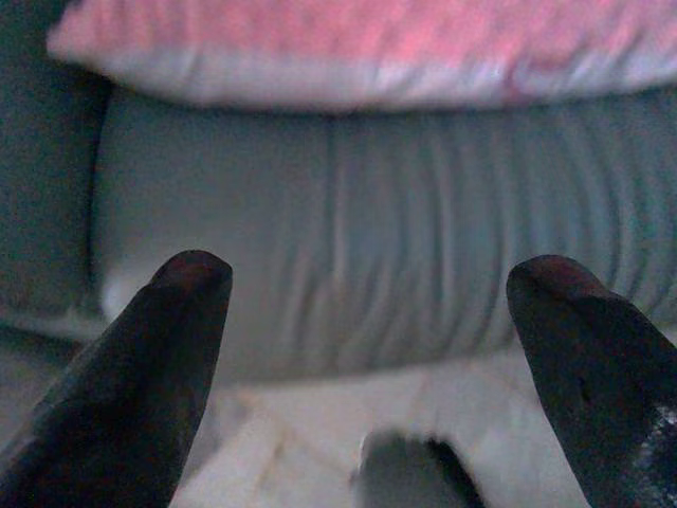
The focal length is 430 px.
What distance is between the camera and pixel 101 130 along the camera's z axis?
9.85 inches

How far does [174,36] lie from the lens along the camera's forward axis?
213 mm

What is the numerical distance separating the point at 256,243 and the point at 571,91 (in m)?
0.193

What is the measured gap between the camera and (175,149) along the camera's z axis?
0.799ft

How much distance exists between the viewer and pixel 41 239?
0.213 metres

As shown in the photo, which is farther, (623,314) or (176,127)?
(176,127)

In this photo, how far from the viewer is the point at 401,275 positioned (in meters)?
0.232

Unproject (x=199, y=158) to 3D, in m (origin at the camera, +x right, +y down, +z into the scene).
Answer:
(-0.081, -0.056, 0.242)

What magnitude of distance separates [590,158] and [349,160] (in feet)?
0.445

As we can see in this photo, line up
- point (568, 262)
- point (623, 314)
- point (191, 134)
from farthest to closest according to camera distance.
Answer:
point (191, 134) > point (568, 262) > point (623, 314)

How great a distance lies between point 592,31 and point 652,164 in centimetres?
8.4

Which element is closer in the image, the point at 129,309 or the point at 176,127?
the point at 129,309

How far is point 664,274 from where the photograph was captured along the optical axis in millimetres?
233

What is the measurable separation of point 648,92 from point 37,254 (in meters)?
0.345

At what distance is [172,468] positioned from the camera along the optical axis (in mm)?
69

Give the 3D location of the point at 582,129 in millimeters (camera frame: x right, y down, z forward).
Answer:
(139, -73, 242)

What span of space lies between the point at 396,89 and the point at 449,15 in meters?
0.043

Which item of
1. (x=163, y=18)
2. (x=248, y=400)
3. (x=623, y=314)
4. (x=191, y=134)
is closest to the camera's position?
(x=623, y=314)

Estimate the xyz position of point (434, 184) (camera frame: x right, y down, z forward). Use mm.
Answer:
(52, -41, 239)

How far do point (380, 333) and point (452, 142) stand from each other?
0.118 m

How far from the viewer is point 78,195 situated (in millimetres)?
231

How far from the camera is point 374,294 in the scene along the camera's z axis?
0.767ft

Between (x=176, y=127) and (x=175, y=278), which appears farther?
(x=176, y=127)
